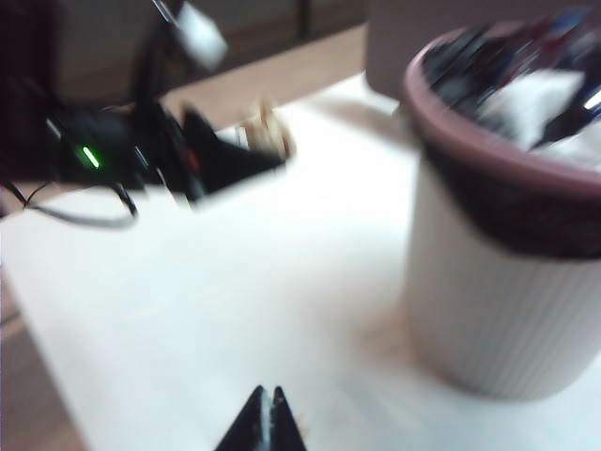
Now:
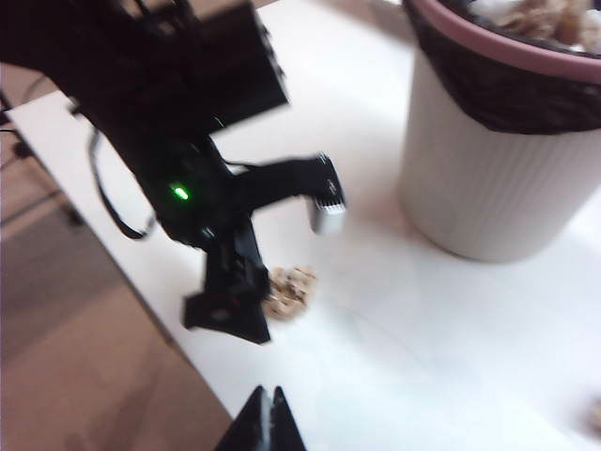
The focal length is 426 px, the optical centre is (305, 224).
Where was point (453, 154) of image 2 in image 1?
[465, 278]
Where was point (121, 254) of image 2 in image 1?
[78, 390]
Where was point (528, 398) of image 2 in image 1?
out of view
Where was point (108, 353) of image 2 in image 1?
out of view
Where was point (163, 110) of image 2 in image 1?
moved
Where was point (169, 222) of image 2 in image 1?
moved
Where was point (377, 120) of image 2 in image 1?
[372, 231]
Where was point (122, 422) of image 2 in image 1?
out of view
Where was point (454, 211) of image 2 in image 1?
[469, 341]
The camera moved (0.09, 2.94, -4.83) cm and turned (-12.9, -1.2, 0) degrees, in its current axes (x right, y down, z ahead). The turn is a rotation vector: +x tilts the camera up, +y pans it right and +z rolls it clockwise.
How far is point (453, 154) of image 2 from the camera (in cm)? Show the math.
Same point in image 1: (465, 278)
Lens distortion: small
Without the rotation = (465, 278) rotated by (12.9, 1.2, 0) degrees = (475, 182)
Shift in y = 182 − 154 = 28 px
Pixels from centre = 182 − 224 = -42 px
Depth = (focal length × move down − pixels from centre × move ahead) / shift = (426 × 2.94 − (-42) × (-4.83)) / 28 = (1252.44 − 202.86) / 28 = 1049.58 / 28 = 37.5 cm
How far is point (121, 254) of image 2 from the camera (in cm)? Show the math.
Same point in image 1: (78, 390)
Lens distortion: small
Without the rotation = (78, 390) rotated by (12.9, 1.2, 0) degrees = (102, 286)
Shift in y = 286 − 254 = 32 px
Pixels from centre = 286 − 224 = 62 px
Depth = (focal length × move down − pixels from centre × move ahead) / shift = (426 × 2.94 − 62 × (-4.83)) / 32 = (1252.44 − (-299.46)) / 32 = 1551.9 / 32 = 48.5 cm
